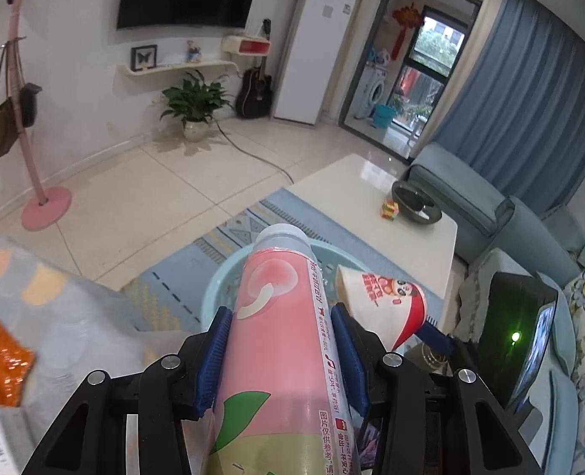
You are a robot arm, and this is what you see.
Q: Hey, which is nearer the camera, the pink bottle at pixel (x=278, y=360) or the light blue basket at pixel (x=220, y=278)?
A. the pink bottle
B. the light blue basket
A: A
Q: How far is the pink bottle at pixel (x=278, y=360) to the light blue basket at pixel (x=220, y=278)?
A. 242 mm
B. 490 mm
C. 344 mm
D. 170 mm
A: A
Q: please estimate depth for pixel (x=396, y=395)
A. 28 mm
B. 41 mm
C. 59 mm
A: C
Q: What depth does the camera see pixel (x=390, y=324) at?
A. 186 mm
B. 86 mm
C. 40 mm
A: A
